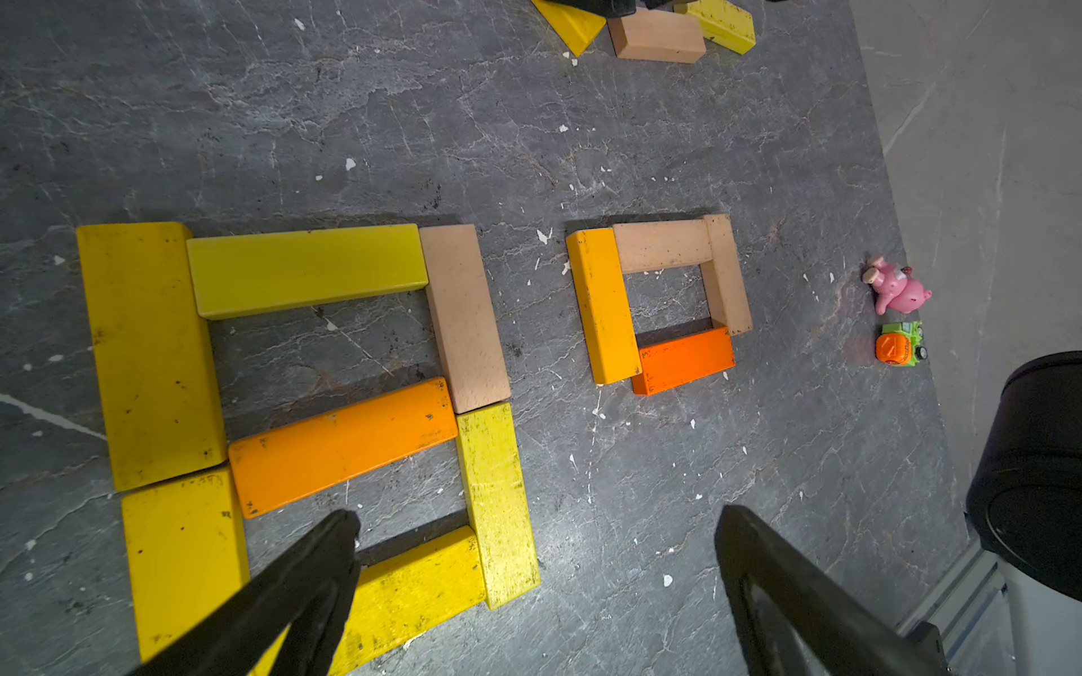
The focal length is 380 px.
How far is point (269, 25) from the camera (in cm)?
18.3
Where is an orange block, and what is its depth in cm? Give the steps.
Location: (306, 456)
Endpoints: (332, 411), (353, 477)
Span in pixels = √((353 − 332)² + (477 − 411)²) = 69 px
Actual span ≈ 2.8 cm
Depth = focal length × actual span ÷ span in pixels = 380 × 2.8 ÷ 69 = 15.4 cm
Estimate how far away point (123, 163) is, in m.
0.15
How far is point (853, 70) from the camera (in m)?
0.47
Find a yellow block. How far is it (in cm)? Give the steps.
Location: (279, 271)
Endpoints: (304, 231), (312, 304)
Span in pixels = √((312 − 304)² + (304 − 231)²) = 73 px
Actual span ≈ 3.0 cm
Depth = focal length × actual span ÷ span in pixels = 380 × 3.0 ÷ 73 = 15.6 cm
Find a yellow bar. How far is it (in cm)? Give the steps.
Location: (490, 466)
Endpoints: (469, 511), (526, 501)
Span in pixels = √((526 − 469)² + (511 − 501)²) = 58 px
Actual span ≈ 3.0 cm
Depth = focal length × actual span ÷ span in pixels = 380 × 3.0 ÷ 58 = 19.7 cm
